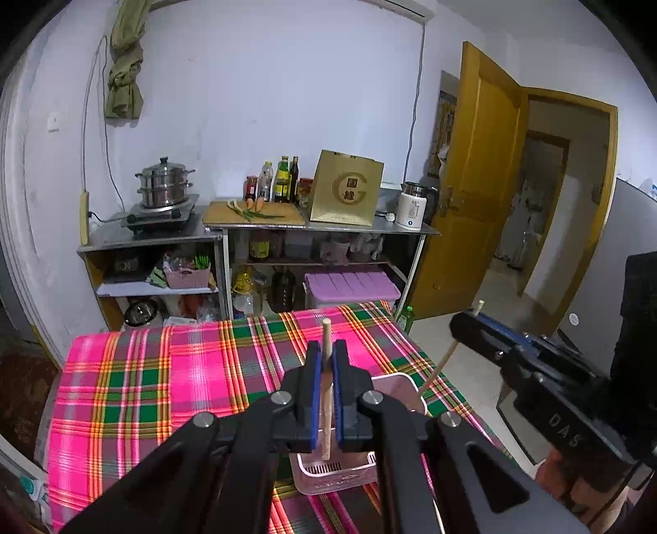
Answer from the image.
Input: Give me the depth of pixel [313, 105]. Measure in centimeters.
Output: 116.3 cm
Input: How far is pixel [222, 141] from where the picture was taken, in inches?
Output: 44.5 in
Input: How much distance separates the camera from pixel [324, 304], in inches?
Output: 51.4 in
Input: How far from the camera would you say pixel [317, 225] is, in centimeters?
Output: 107.8 cm
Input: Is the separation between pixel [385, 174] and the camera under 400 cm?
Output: yep
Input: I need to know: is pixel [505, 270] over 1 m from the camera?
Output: yep
